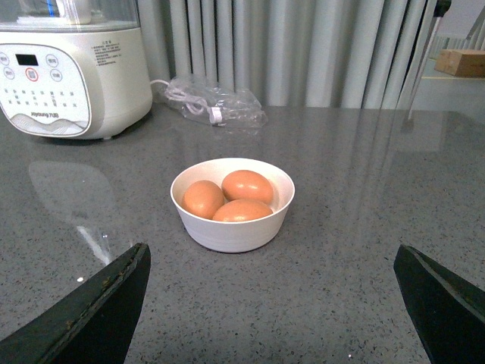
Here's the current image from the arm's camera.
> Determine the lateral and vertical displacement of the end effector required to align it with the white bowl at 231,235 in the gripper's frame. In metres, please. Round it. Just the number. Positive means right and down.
-0.02, 0.09
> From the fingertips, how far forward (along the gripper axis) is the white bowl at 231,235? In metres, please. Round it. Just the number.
0.12
